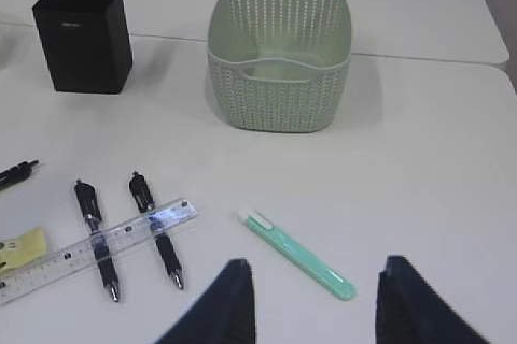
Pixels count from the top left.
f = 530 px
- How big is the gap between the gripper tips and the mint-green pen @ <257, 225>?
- 35.2 cm in a straight line.
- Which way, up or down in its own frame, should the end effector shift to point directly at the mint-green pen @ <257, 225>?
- It's down in the gripper's frame.
